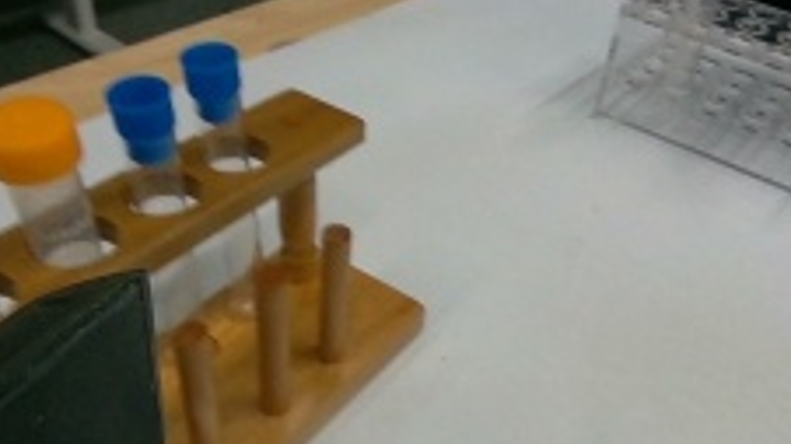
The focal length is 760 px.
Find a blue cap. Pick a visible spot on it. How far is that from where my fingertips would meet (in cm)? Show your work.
Where the fingertips would meet: pixel (519, 324), depth ≈ 11.4 cm
Blue cap: pixel (138, 96), depth ≈ 19.7 cm
Forward = object depth − fingertip depth = 19.7 − 11.4 = 8.3 cm
Right of the fingertips ≈ -9.2 cm
Down from the fingertips ≈ -5.4 cm
Distance = √(forward² + right² + down²) = √(8.3² + (-9.2)² + (-5.4)²) = 13.5 cm
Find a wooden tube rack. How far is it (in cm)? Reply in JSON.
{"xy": [302, 131], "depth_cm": 25.7}
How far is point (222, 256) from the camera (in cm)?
26.7
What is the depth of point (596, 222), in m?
0.386
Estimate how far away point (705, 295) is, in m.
0.352
